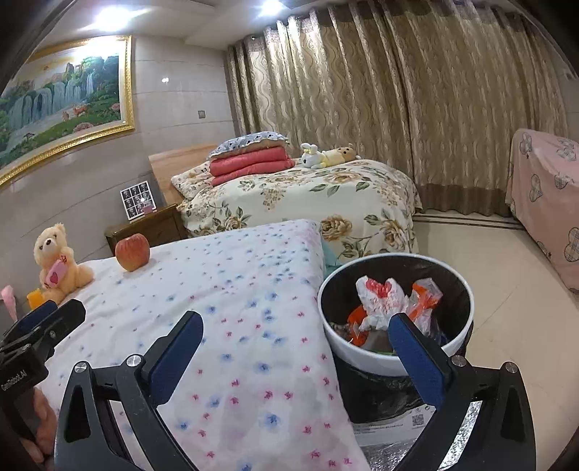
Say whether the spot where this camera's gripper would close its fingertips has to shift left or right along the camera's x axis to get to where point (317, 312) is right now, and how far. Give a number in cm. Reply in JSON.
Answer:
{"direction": "right", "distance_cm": 2.3}

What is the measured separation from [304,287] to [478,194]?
2046 mm

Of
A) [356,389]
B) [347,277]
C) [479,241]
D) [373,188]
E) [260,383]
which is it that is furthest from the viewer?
[479,241]

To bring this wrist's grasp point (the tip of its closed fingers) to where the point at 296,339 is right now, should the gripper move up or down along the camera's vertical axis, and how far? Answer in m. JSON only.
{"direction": "down", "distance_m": 0.047}

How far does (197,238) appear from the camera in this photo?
0.530 metres

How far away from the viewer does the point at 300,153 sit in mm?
2045

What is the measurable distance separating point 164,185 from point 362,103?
180.7 centimetres

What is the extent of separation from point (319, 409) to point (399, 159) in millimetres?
2029

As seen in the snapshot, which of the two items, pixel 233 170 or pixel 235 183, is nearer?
pixel 235 183

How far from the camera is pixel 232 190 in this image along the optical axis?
1263 mm

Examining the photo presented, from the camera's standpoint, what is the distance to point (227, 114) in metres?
2.173

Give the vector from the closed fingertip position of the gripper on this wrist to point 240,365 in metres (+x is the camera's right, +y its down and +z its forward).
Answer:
(-0.048, 0.066, 0.043)

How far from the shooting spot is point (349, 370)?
7.54 inches

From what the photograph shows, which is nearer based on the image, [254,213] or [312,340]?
[312,340]

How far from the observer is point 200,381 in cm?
15.8

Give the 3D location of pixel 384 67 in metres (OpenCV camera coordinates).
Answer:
(0.787, -1.589, 1.345)

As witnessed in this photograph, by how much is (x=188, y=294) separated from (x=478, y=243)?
5.283 ft

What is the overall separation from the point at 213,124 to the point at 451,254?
8.082ft

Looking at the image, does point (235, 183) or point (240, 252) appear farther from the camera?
point (235, 183)

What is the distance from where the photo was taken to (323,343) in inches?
7.54

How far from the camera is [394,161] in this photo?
5.645 ft

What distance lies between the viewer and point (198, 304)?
267 millimetres

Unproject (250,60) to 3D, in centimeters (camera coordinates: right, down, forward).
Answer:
(-49.5, -211.5, 179.9)

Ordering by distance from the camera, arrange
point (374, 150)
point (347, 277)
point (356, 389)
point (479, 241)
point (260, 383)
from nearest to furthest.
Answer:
point (260, 383) → point (356, 389) → point (347, 277) → point (479, 241) → point (374, 150)

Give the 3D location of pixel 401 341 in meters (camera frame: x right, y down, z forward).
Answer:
(0.051, 0.044, 0.091)

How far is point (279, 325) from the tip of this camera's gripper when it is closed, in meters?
0.095

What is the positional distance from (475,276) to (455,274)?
36.66 inches
